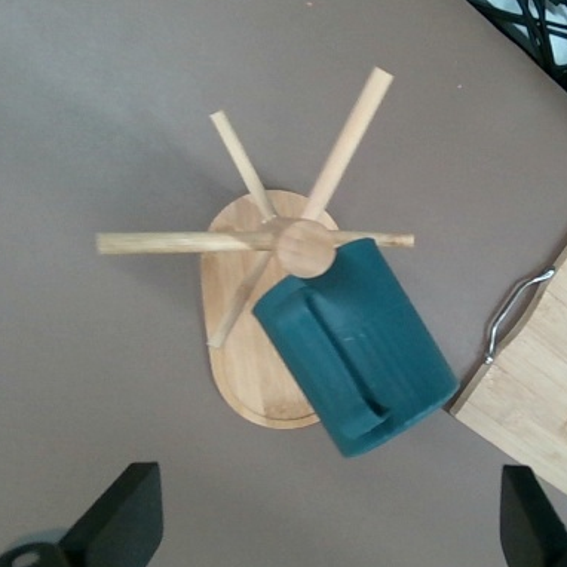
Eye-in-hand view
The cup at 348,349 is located 12 centimetres from the end effector's fingertips.
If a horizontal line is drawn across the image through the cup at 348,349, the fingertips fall below it.
